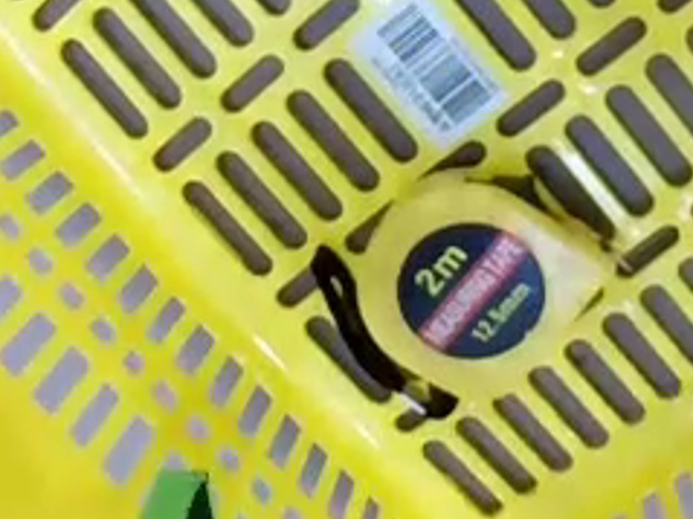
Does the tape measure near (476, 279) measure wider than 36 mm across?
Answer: Yep
